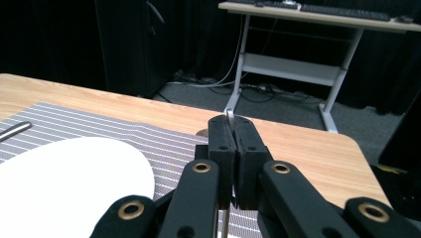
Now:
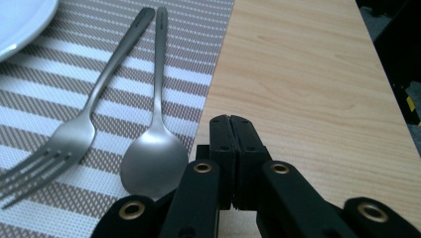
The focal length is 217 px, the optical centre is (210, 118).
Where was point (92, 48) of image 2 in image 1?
hidden
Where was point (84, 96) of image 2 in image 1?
out of view
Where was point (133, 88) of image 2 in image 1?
out of view
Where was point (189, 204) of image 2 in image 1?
on the gripper
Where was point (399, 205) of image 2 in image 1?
out of view
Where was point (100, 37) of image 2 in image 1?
hidden
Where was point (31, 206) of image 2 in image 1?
out of view
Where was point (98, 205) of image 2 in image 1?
out of view
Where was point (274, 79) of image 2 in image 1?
out of view
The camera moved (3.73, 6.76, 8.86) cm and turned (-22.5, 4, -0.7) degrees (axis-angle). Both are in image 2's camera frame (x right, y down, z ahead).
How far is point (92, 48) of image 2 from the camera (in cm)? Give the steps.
Match in image 1: hidden, so can't triangulate
Depth ≈ 17.0 cm
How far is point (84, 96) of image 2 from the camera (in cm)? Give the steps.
Match in image 1: out of view, so can't triangulate
Depth ≈ 14.4 cm
